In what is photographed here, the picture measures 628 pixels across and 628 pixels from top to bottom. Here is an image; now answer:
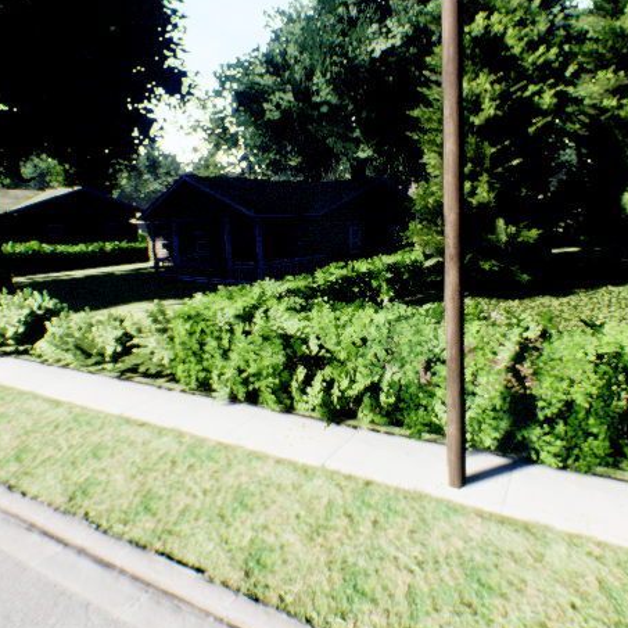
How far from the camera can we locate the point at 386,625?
3.59 meters

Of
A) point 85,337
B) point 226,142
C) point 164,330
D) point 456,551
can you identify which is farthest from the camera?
point 226,142

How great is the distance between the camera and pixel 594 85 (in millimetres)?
30246

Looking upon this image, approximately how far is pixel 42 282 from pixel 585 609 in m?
32.6

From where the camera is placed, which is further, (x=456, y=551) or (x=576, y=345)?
(x=576, y=345)

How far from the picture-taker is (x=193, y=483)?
5805 mm

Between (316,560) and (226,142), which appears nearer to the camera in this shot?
(316,560)

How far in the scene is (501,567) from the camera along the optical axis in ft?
13.0

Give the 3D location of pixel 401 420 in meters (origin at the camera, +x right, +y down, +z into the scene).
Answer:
(1.43, 1.67, 7.10)

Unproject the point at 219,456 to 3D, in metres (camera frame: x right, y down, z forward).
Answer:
(-1.22, 1.89, 6.36)

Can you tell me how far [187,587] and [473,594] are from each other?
96.5 inches

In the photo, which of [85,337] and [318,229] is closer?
[85,337]

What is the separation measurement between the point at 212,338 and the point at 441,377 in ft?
13.7

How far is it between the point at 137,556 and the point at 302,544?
1569 mm

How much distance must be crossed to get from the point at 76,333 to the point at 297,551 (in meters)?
8.98

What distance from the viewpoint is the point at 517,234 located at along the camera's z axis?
15133mm

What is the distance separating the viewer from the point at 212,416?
7674 millimetres

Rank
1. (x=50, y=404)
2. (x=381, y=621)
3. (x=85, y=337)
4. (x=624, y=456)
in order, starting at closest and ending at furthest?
(x=381, y=621)
(x=624, y=456)
(x=50, y=404)
(x=85, y=337)

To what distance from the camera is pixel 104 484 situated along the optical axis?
235 inches

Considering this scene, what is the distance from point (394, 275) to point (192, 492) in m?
11.1

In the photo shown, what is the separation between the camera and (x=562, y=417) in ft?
20.0

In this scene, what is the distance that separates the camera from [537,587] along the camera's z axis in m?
3.73

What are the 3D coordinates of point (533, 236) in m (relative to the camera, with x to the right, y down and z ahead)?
(7.79, -2.77, 14.71)
